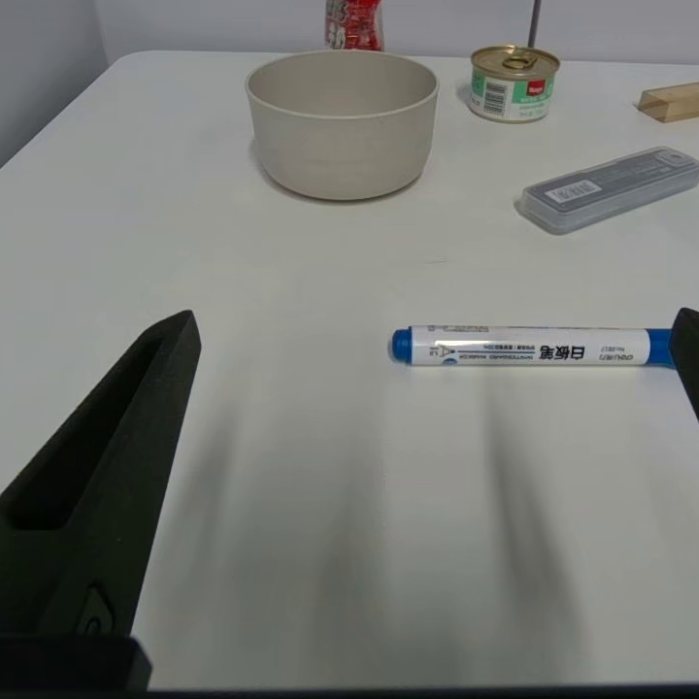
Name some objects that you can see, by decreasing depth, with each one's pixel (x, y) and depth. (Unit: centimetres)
tin can: [512, 83]; 44.4 cm
beige bowl: [328, 124]; 32.4 cm
whiteboard marker: [415, 345]; 26.0 cm

